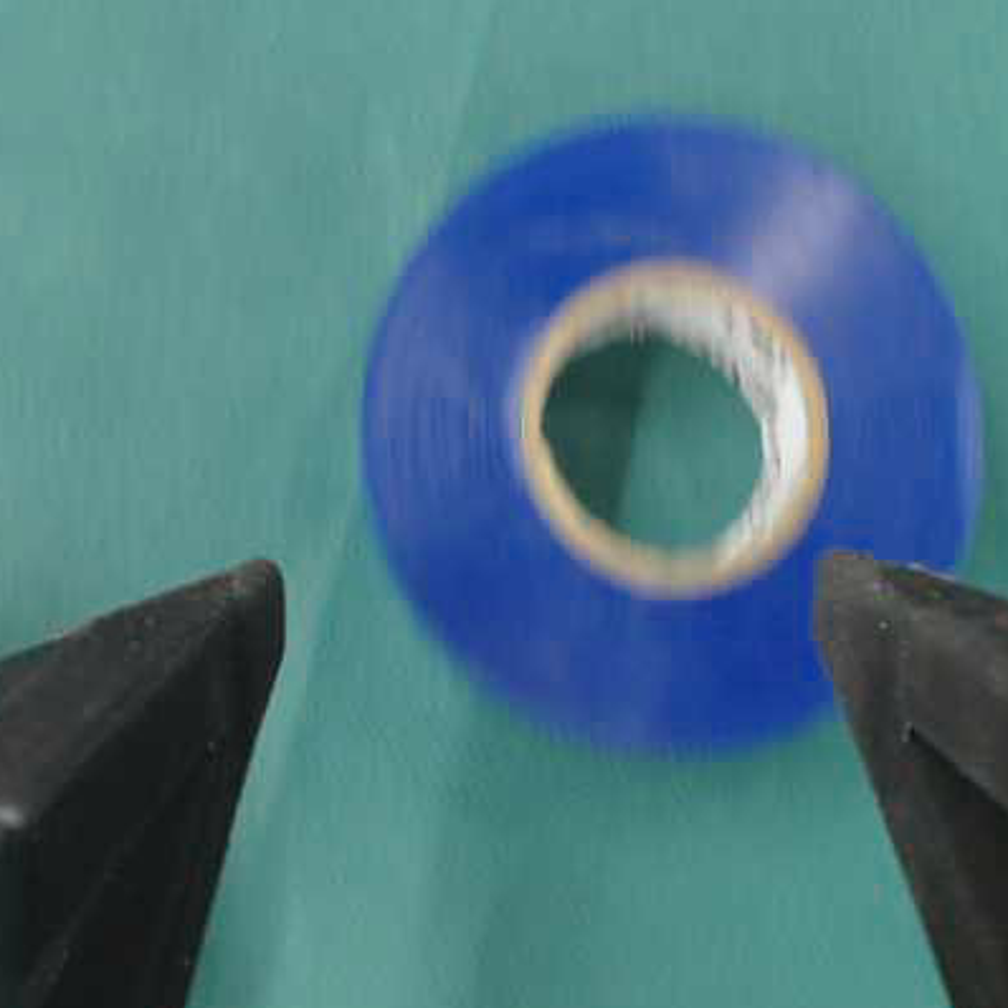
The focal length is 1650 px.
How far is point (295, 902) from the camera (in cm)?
20.4
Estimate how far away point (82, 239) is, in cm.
21.2
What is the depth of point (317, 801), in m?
0.206
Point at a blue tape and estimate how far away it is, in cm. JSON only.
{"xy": [900, 441], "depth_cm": 19.8}
